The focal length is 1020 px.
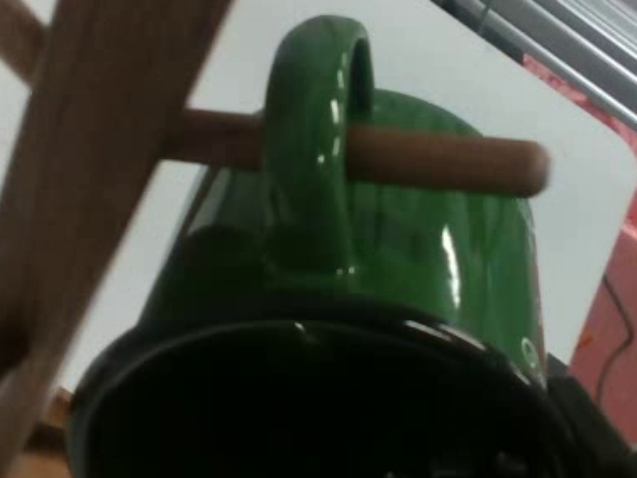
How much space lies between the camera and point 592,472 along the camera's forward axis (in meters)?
0.141

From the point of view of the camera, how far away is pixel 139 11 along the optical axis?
14.6 centimetres

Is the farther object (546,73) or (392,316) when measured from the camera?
(546,73)

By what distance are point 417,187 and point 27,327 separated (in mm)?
90

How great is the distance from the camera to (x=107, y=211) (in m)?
0.178

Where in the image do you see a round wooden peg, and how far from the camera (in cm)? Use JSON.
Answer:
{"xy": [443, 160], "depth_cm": 15.7}

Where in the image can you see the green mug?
[392,273]

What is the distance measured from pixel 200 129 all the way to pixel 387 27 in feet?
1.624

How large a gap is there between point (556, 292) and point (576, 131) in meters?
0.137

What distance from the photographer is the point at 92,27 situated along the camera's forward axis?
14.9cm

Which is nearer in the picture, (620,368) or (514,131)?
(514,131)

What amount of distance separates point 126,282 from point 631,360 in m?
0.800

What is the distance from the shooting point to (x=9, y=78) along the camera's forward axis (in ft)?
1.670

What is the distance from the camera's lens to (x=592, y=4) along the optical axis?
84.5cm

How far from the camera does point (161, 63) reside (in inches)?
6.01

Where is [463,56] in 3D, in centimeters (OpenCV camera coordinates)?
(9.4, -11.8, 65.8)

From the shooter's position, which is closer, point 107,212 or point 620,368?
point 107,212

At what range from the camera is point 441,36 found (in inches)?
26.03

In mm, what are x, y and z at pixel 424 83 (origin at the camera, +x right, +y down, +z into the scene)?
(65, -96, 629)
